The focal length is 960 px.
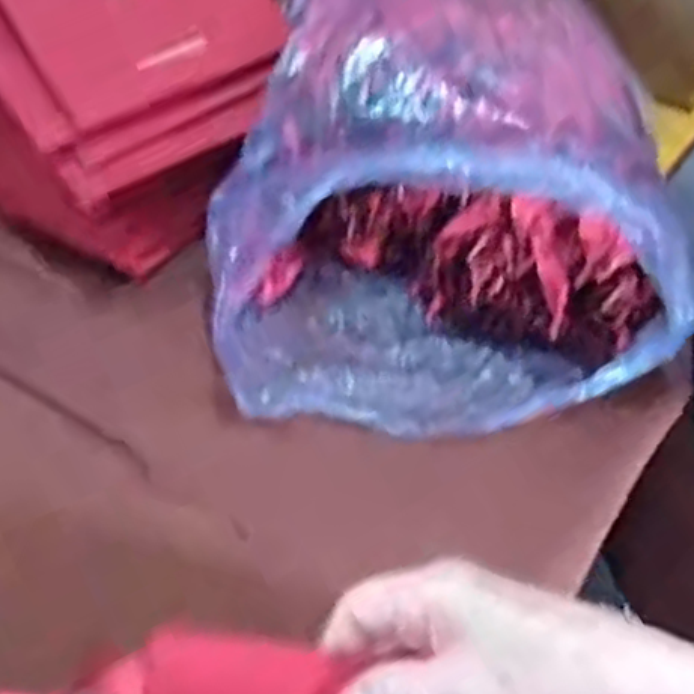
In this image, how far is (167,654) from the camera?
0.361m

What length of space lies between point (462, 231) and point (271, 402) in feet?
0.463

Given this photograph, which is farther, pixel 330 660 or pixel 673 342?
pixel 673 342

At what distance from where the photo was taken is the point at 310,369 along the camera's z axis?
0.533m

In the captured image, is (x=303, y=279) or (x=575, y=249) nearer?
(x=575, y=249)

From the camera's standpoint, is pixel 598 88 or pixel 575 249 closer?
pixel 575 249

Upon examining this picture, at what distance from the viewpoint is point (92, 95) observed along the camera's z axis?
0.552 m

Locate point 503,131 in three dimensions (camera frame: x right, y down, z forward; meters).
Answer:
(0.083, -0.114, 0.510)

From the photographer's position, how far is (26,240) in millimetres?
605

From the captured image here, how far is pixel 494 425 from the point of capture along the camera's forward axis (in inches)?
20.18

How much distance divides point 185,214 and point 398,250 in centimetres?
13.0

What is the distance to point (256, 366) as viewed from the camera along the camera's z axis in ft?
1.731

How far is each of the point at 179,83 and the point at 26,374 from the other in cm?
18.7

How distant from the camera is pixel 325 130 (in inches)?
20.93

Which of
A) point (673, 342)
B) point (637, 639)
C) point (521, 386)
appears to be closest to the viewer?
point (637, 639)

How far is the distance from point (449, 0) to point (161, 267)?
0.748 feet

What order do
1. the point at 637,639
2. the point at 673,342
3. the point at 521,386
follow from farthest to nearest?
1. the point at 521,386
2. the point at 673,342
3. the point at 637,639

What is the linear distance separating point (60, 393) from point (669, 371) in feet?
1.121

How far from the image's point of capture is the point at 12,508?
0.515 m

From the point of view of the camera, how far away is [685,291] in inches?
18.57

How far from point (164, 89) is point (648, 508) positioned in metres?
0.411

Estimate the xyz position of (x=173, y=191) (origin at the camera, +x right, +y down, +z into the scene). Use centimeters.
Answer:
(-10.3, -9.3, 58.7)

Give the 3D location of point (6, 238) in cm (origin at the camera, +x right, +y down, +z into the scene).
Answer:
(-20.7, -6.6, 60.5)
